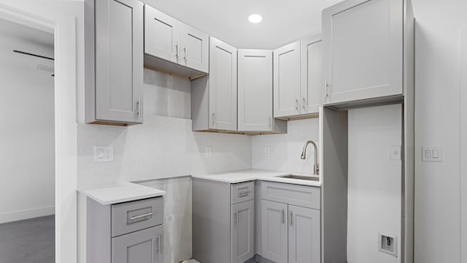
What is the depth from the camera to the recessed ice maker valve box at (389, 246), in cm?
217.3
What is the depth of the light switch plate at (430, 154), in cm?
194.5
